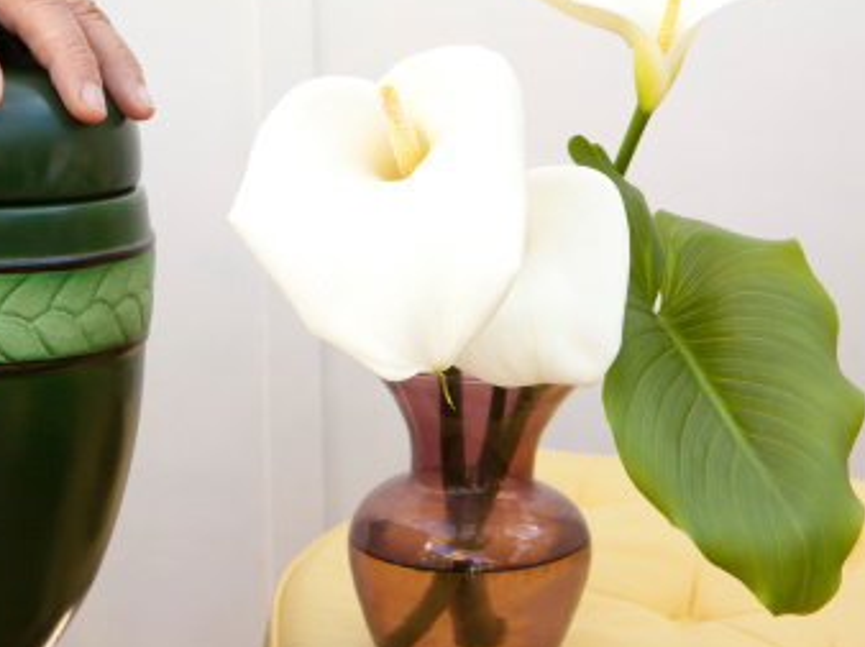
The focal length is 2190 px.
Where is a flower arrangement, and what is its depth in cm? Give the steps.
Location: (574, 280)
Edge pixels: (318, 80), (861, 505)
Apparent span = sqrt((861 - 318)**2 + (505 - 80)**2) = 690 px
Real span ~ 29.9 cm
Distance from the camera = focal length * real span / apparent span = 2190 * 29.9 / 690 = 94.9 cm
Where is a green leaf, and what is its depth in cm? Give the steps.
Location: (735, 400)
Edge pixels: (577, 139), (807, 609)
Apparent span = sqrt((807 - 577)**2 + (609 - 139)**2) = 523 px
Real span ~ 23.8 cm
Distance from the camera = focal length * real span / apparent span = 2190 * 23.8 / 523 = 99.7 cm
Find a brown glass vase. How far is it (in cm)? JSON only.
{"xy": [469, 543], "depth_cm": 107.8}
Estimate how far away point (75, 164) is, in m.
0.93
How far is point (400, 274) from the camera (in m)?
0.86
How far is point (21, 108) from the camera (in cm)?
91.5
